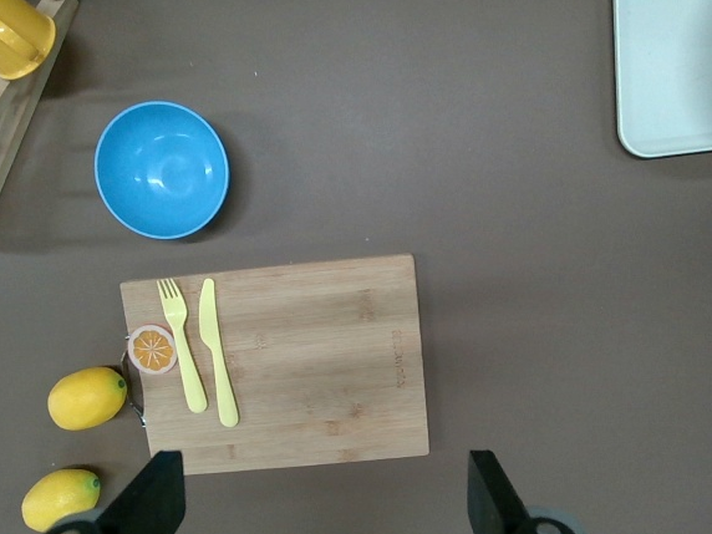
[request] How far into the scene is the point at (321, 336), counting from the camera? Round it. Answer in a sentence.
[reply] Looking through the camera, the point at (321, 336) is about 54 cm away.
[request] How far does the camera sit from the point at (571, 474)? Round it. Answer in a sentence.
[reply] The range from the camera to the point at (571, 474) is 57 cm.
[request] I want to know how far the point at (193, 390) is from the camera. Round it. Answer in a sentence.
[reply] From the viewpoint of this photo, the point at (193, 390) is 55 cm away.
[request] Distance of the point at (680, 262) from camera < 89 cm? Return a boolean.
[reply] true
